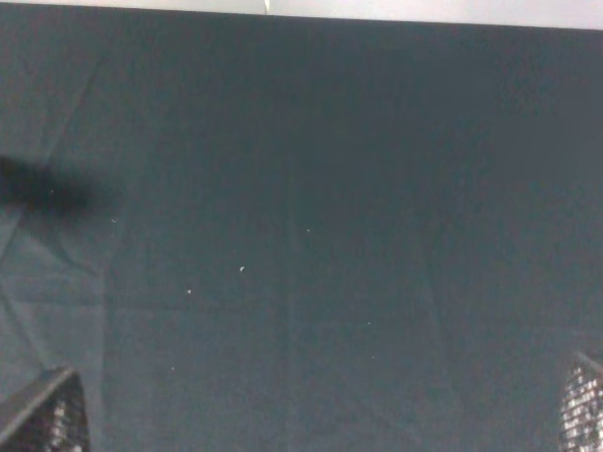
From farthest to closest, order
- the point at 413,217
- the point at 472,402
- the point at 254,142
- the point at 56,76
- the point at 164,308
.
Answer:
the point at 56,76 → the point at 254,142 → the point at 413,217 → the point at 164,308 → the point at 472,402

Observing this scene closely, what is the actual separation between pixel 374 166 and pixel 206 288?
0.179m

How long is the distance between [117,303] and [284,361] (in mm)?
124

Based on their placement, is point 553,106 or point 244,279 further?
point 553,106

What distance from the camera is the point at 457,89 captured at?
0.580m

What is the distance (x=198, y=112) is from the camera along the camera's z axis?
55.6 centimetres

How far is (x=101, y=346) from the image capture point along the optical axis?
399 mm

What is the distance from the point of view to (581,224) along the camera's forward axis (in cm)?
47.1

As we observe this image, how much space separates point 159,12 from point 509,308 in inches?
18.60

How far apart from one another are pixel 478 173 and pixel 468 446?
232 millimetres

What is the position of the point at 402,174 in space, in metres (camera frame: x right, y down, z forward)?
(0.083, -0.043, 0.506)

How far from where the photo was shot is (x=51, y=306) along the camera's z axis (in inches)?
16.50

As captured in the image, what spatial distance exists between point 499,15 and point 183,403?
0.506 metres

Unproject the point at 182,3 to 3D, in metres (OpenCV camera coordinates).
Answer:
(-0.126, -0.235, 0.656)

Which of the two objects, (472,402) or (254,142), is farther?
(254,142)

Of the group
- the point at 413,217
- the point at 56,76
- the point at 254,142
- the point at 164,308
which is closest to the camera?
the point at 164,308

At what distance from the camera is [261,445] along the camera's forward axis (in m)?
0.358

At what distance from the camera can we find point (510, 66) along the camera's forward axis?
0.604 meters

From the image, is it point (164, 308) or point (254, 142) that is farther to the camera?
point (254, 142)

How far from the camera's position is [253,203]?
484 mm

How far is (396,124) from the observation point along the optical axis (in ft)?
1.796

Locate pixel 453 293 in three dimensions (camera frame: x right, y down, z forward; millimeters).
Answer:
(106, 47, 429)

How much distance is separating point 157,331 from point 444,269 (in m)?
0.206
